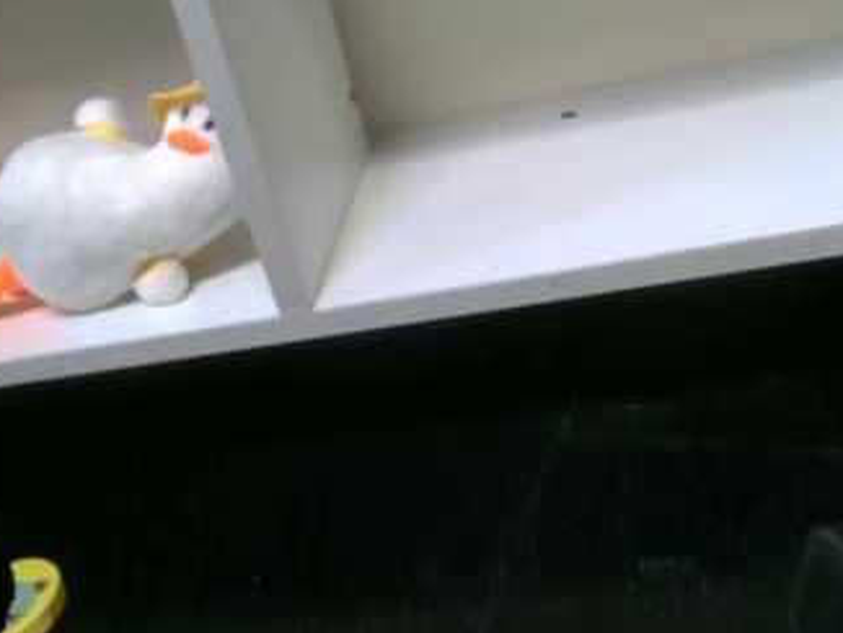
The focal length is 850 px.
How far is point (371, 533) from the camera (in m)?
0.33
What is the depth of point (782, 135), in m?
0.37
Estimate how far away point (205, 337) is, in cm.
33.5
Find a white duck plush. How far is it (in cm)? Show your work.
Position in the image: (109, 205)
Edges: (51, 135), (80, 308)
Span in the image = sqrt((80 - 51)**2 + (308 - 135)**2) = 175 px
Actual span ~ 7.4 cm
Distance = focal length * actual span / span in the image = 850 * 7.4 / 175 = 35.9 cm
